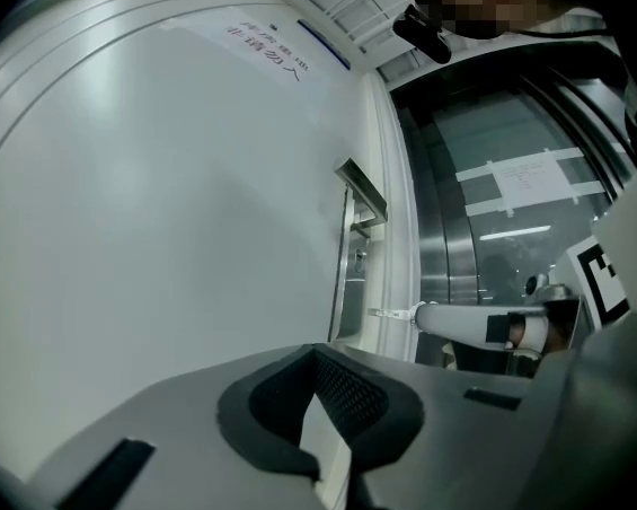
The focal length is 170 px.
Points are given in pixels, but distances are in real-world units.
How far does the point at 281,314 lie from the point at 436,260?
0.523 metres

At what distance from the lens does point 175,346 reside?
0.100 metres

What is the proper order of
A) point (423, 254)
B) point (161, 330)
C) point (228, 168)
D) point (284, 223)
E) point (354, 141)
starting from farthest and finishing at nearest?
point (423, 254), point (354, 141), point (284, 223), point (228, 168), point (161, 330)

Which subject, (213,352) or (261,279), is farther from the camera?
(261,279)

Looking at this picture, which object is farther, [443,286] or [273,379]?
[443,286]

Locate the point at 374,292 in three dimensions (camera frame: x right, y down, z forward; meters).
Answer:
(0.098, 0.065, 0.284)

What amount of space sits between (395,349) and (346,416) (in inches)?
10.15

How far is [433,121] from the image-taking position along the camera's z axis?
2.540ft

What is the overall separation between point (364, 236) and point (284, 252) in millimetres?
159

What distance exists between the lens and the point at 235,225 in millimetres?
153

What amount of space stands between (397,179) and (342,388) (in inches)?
17.91

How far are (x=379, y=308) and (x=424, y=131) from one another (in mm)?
1078

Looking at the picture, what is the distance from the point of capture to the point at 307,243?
215 mm

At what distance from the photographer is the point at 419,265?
49.4 cm

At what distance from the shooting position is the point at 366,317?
27.3cm

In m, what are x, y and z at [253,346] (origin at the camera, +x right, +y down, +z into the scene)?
(-0.064, 0.090, 0.147)

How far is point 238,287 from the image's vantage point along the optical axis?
0.483ft

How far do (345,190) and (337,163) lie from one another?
0.109 m

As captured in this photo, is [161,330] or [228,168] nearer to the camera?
[161,330]

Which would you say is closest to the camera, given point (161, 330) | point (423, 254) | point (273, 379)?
point (273, 379)

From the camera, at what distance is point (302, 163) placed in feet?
0.752

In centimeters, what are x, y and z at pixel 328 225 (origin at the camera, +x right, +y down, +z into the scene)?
(1.5, -4.4, 25.0)

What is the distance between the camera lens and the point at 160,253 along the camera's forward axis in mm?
104
